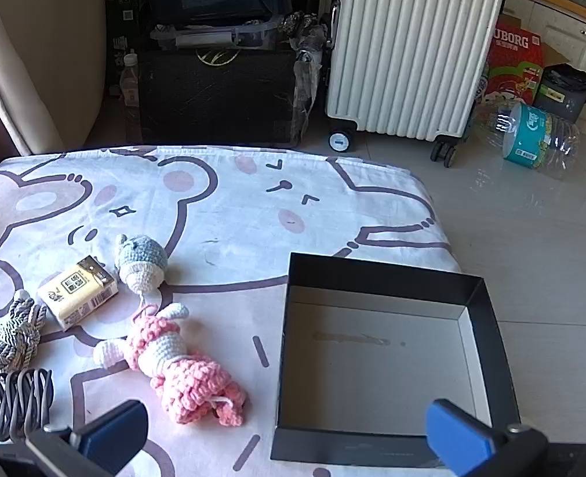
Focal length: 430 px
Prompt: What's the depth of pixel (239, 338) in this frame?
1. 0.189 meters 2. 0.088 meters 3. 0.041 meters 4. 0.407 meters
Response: 4. 0.407 meters

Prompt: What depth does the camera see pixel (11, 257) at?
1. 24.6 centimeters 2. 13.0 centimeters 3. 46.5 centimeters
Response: 3. 46.5 centimeters

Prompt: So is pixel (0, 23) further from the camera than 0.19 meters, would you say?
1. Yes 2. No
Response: 1. Yes

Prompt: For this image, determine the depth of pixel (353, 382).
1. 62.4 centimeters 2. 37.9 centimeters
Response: 2. 37.9 centimeters

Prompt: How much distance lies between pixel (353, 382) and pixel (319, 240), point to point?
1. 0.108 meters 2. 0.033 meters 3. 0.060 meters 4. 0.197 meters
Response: 4. 0.197 meters

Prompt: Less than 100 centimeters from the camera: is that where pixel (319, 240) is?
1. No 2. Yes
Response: 2. Yes

